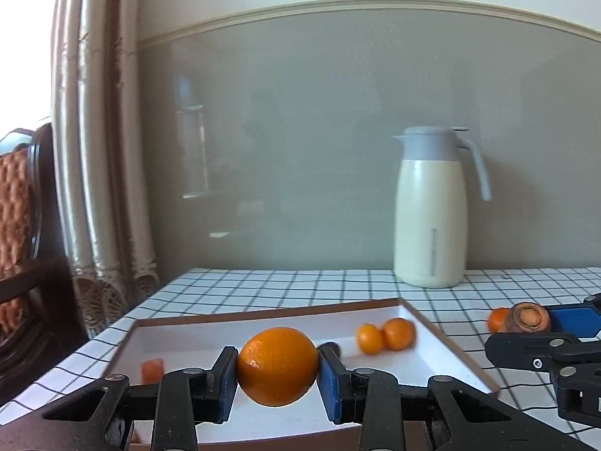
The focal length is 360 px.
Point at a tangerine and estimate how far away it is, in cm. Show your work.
Position in the image: (369, 339)
Edges: (369, 324), (369, 355)
Span in pixels = 355 − 324 = 31 px
Real span ≈ 3.5 cm
Distance from the camera = focal length × real span / span in pixels = 360 × 3.5 / 31 = 40.6 cm
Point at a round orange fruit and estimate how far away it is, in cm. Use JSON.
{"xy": [277, 365], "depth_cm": 13.0}
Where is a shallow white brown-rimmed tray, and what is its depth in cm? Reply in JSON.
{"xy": [184, 341], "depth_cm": 41.9}
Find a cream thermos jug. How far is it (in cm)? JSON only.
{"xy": [430, 208], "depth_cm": 54.4}
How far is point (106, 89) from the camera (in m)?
0.635
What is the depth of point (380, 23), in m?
0.582
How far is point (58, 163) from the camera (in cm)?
65.8
